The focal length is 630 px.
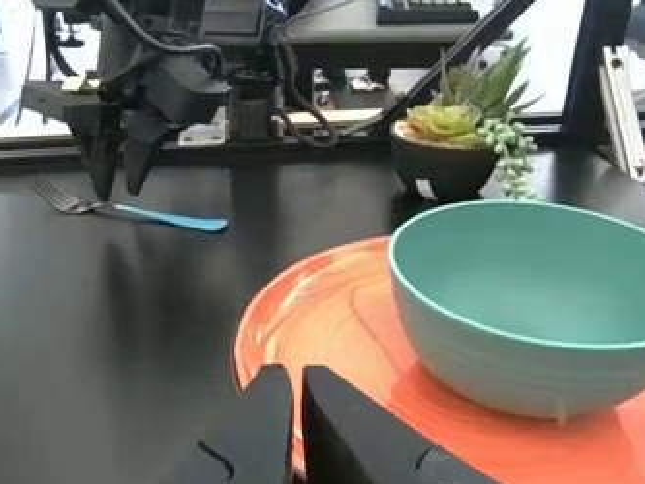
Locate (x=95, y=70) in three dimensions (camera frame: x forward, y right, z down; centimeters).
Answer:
(48.2, -17.8, -13.4)

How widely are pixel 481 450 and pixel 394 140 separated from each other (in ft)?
1.119

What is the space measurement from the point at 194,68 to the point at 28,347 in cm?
24.1

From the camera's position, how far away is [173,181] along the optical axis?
0.631 metres

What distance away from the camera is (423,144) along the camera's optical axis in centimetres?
55.7

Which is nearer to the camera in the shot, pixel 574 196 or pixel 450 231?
pixel 450 231

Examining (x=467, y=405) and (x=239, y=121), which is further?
(x=239, y=121)

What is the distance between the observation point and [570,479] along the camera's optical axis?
28.4 cm

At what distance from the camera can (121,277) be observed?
1.512 ft

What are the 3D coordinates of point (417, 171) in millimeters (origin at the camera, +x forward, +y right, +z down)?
(572, 81, -61)

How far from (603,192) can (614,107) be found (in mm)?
114

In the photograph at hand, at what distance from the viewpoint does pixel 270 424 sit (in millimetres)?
79

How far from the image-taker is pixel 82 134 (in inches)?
19.43

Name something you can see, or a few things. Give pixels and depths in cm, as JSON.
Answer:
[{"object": "satin teal bowl", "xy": [551, 302], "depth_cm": 38.7}]

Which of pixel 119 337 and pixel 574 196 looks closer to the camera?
pixel 119 337

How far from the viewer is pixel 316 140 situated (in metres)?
0.695

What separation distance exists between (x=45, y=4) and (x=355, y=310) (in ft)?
0.947

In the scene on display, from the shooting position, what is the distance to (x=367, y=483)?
0.069m
